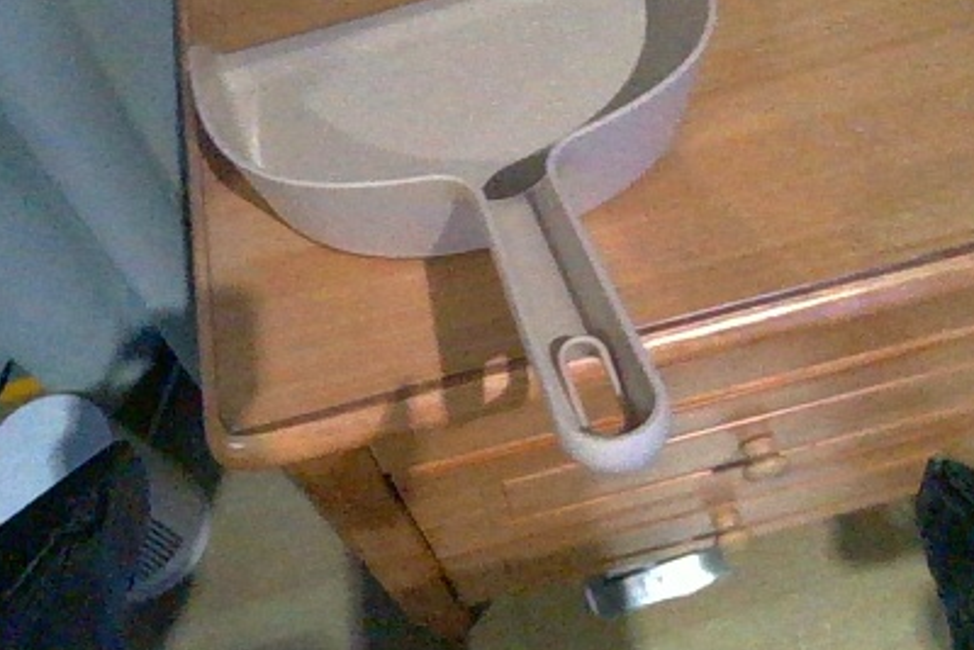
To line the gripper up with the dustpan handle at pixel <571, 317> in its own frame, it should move 3 cm right and 9 cm down.
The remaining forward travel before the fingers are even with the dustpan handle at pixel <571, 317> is 18 cm.
